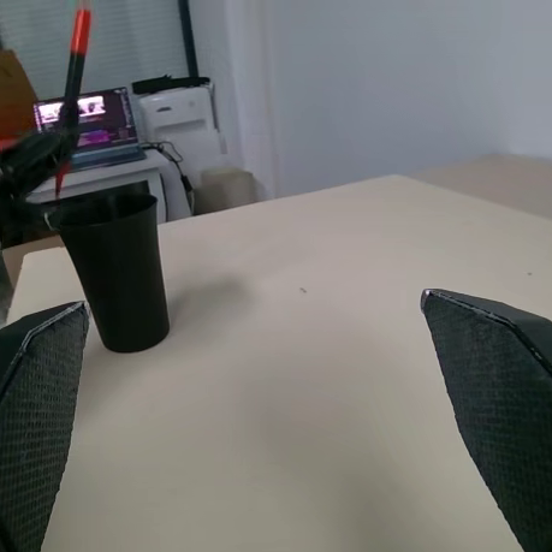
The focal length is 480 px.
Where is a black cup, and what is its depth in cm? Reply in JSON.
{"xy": [126, 303], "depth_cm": 36.1}
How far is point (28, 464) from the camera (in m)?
0.069
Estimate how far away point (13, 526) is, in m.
0.064
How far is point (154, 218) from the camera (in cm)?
35.7
